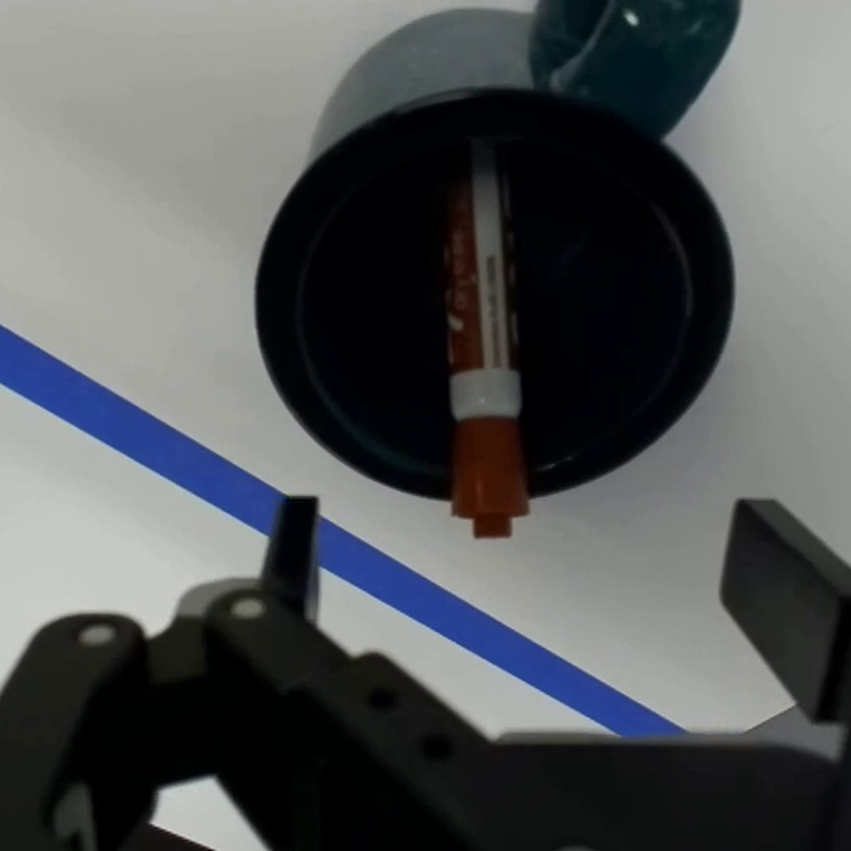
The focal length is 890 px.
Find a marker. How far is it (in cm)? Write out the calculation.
Pixel: (484, 290)
Edges: (448, 340), (513, 339)
Span in pixels = sqrt((513 - 448)**2 + (340 - 339)**2) = 65 px
True span ~ 1.5 cm
Depth = focal length * true span / span in pixels = 890 * 1.5 / 65 = 20.5 cm
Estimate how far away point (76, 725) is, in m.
0.095
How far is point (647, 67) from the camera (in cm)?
16.9
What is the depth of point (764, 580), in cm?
14.8
